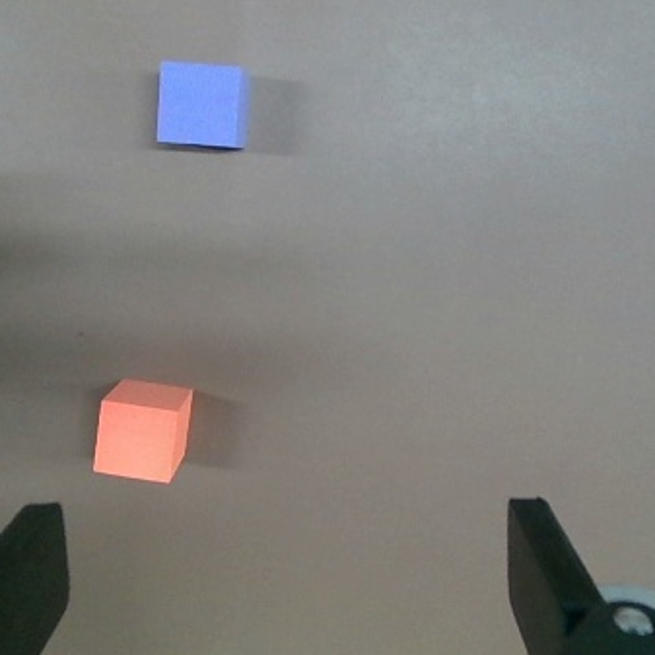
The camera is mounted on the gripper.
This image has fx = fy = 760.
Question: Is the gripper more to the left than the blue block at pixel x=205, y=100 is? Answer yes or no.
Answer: No.

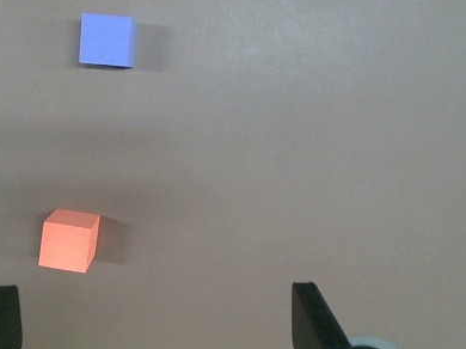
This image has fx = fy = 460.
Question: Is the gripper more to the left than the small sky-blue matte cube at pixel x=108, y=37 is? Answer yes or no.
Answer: No.

